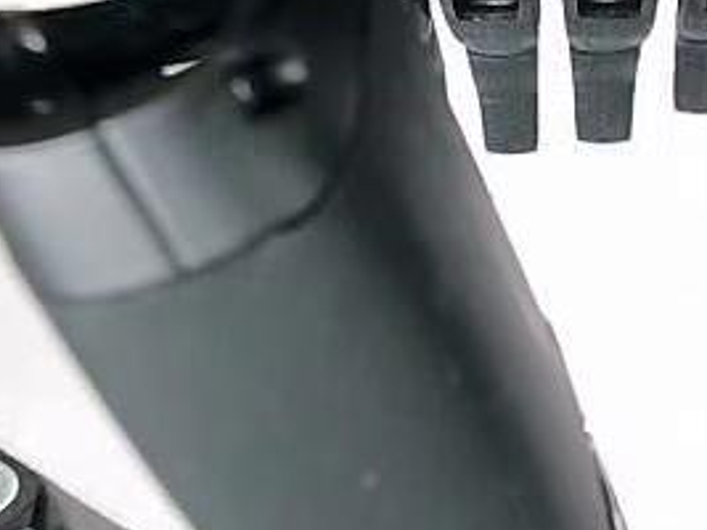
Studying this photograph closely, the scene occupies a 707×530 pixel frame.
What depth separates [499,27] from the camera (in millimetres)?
127

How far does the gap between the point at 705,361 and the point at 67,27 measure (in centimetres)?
59.0

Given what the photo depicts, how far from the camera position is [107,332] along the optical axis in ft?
0.21

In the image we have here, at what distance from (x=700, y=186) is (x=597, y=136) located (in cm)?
45.5

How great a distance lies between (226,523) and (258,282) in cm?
2.6

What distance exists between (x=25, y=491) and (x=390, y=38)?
1.00 m

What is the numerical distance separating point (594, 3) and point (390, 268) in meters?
0.08

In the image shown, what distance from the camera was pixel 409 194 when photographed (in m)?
0.06

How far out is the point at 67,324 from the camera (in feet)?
0.22

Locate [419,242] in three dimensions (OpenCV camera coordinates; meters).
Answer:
(0.005, -0.002, 0.065)

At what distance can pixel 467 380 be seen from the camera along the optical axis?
0.228 ft

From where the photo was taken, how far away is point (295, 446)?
0.07 meters

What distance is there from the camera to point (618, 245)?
604mm

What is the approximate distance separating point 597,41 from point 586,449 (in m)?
0.08

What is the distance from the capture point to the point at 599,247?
2.009ft

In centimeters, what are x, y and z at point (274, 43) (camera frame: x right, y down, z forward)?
(-0.5, -1.5, 5.7)

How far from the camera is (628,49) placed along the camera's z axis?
0.14 meters

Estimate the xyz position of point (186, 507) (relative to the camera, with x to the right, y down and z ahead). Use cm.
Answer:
(-1.4, 2.1, 7.5)
